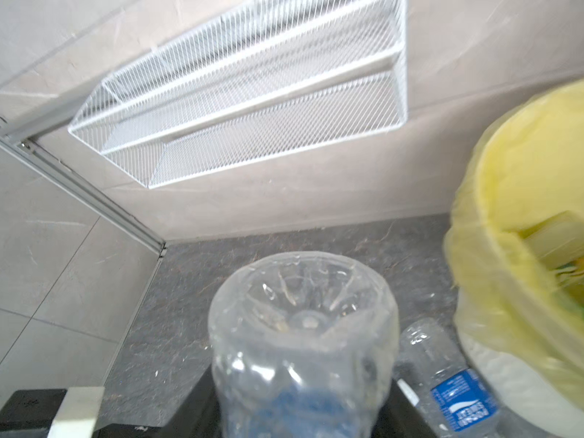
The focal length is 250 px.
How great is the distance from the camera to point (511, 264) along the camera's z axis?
15.4 centimetres

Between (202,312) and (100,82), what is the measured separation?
18.50 inches

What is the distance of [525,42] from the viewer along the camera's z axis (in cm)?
30.4

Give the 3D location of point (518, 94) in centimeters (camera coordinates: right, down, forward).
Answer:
(32.8, -16.9, 34.9)

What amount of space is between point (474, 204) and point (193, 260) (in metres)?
0.688

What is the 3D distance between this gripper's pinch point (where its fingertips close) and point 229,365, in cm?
3.0

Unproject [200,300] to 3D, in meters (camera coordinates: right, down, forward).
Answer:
(-0.229, 0.192, 0.621)

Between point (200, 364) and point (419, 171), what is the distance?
58.5 centimetres

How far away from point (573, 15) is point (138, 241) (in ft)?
3.300

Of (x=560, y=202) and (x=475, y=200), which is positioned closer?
(x=475, y=200)

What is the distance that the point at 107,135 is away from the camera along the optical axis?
39.3 centimetres

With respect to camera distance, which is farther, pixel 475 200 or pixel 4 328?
pixel 4 328

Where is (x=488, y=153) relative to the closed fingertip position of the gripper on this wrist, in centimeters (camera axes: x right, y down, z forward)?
(16.9, -10.4, 11.4)

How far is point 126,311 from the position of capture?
739 mm

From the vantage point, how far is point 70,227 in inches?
25.08

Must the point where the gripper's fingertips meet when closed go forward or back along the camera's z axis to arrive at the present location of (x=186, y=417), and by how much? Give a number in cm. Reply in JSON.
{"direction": "back", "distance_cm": 3.2}

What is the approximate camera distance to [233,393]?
7.1 centimetres

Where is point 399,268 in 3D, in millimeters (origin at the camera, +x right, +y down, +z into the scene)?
(211, 92, 478)

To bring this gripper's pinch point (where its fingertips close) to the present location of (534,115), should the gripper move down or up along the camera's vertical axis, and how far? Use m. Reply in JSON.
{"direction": "up", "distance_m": 0.140}

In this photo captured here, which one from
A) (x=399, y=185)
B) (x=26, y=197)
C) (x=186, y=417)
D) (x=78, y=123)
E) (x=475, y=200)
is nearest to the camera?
(x=186, y=417)

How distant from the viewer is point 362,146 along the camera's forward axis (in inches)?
17.87

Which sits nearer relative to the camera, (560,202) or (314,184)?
(560,202)

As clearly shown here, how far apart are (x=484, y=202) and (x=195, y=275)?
65.8cm

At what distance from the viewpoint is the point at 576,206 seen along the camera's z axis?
0.293 meters

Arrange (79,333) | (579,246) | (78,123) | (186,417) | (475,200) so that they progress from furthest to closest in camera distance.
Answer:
(79,333) > (78,123) > (579,246) > (475,200) > (186,417)

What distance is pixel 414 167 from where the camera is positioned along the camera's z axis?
1.546 ft

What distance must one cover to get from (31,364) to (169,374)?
0.300 m
